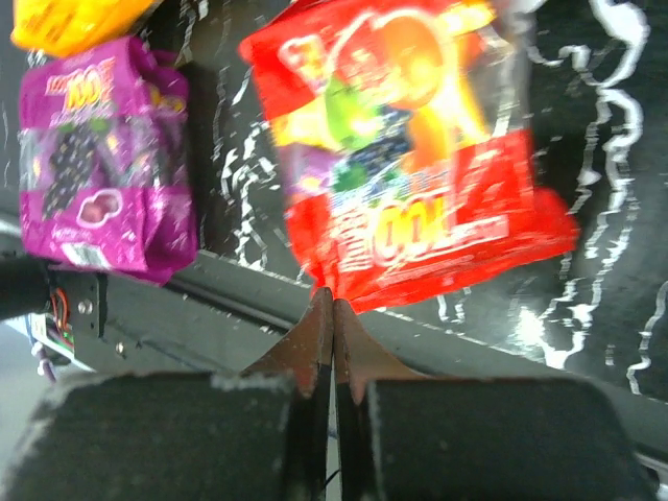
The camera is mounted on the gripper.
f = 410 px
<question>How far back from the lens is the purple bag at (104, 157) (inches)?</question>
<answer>11.5</answer>
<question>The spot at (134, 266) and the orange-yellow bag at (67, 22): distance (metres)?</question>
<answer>0.178</answer>
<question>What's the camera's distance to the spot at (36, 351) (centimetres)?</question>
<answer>47.8</answer>
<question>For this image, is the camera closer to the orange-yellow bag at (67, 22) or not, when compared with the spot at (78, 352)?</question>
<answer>Yes.</answer>
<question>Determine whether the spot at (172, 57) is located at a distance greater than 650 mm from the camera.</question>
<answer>No.</answer>
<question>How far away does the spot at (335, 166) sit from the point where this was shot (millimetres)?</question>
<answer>195</answer>
